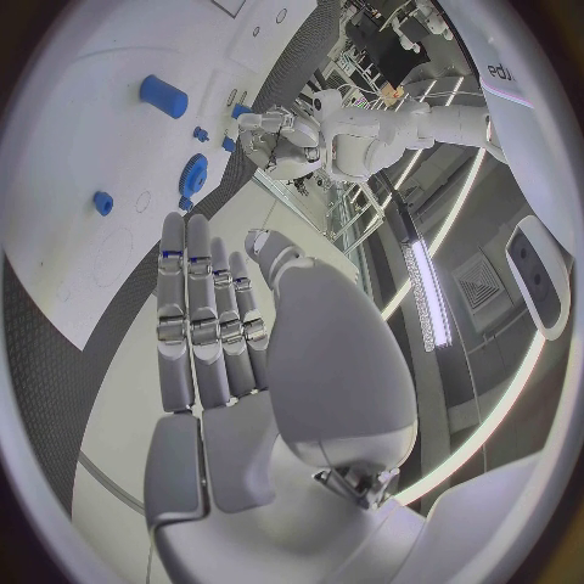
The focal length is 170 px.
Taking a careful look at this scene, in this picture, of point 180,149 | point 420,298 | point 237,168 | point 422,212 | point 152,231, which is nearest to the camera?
point 180,149

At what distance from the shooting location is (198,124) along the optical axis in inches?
6.11

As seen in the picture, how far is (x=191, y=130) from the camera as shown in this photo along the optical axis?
0.150 meters

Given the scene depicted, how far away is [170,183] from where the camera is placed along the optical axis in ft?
0.578

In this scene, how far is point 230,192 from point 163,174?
442mm

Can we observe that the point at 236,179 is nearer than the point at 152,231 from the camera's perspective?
No

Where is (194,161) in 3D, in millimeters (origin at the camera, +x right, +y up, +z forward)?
(-140, 158, 193)

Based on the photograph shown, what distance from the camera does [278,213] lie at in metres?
1.414

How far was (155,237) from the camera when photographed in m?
0.208

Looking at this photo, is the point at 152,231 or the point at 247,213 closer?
the point at 152,231

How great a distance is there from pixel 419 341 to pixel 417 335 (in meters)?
0.071

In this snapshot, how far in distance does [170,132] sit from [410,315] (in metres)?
2.713

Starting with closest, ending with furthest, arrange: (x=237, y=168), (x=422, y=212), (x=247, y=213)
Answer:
(x=237, y=168) < (x=247, y=213) < (x=422, y=212)

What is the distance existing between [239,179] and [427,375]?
2600 millimetres

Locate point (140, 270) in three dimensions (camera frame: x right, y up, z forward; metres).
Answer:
(-0.247, 0.029, 0.209)

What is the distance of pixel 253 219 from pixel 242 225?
0.106m

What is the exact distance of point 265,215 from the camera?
1377 millimetres

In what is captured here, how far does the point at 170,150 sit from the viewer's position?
0.137 m

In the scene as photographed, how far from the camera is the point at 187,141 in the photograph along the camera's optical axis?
158mm

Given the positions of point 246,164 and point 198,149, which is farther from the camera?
point 246,164

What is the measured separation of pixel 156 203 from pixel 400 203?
34.31 inches

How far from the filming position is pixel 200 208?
356 mm

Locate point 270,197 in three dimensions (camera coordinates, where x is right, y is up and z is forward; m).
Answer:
(-0.154, 0.689, 1.390)
